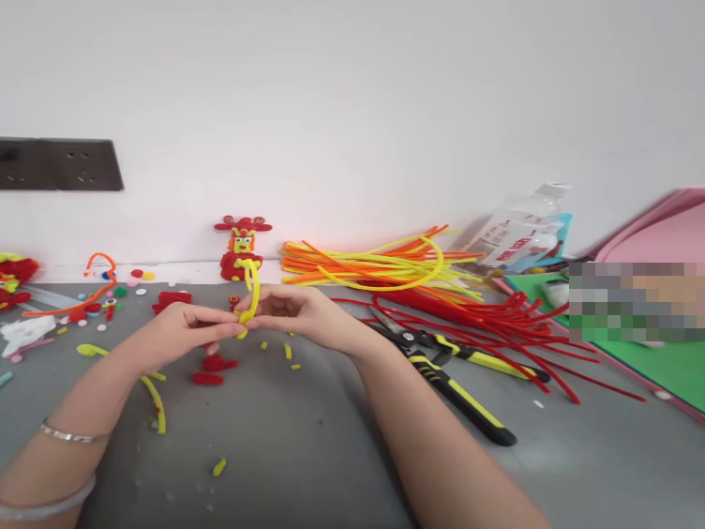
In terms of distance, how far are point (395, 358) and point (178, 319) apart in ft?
0.65

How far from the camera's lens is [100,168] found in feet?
0.87

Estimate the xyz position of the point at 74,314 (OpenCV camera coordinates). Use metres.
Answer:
(-0.344, 0.092, 0.283)

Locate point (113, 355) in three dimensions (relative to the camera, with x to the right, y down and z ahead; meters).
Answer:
(-0.193, 0.107, 0.200)

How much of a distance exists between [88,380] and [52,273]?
32.4cm

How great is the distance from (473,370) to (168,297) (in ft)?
1.26

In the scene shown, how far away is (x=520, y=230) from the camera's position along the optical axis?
554mm

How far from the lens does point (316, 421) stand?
1.007ft

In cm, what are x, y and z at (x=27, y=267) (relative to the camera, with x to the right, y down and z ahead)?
(-45.9, 1.3, 29.0)

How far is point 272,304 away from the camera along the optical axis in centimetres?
33.0

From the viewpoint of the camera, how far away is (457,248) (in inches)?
25.57

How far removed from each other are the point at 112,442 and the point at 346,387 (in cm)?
24.1

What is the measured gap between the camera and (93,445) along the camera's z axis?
17.8 cm

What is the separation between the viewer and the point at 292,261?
1.595 ft

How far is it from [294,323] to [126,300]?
0.25m

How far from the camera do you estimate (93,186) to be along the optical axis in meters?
0.28

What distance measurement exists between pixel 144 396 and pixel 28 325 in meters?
0.18

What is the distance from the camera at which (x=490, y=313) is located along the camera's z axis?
52.6 cm
